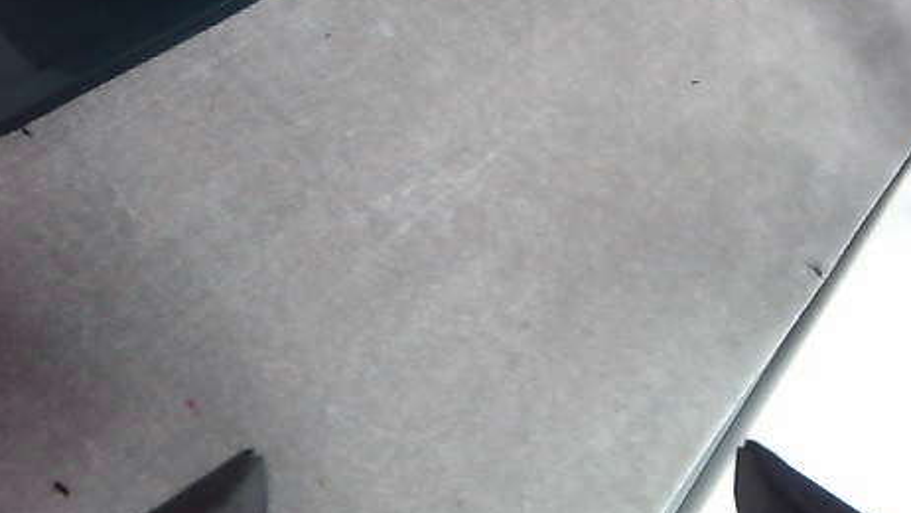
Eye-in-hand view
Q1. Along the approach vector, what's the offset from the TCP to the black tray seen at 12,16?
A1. 22 centimetres

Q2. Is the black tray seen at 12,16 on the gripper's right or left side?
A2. left

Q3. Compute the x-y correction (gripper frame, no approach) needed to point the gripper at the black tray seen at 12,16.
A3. left: 17 centimetres / up: 4 centimetres

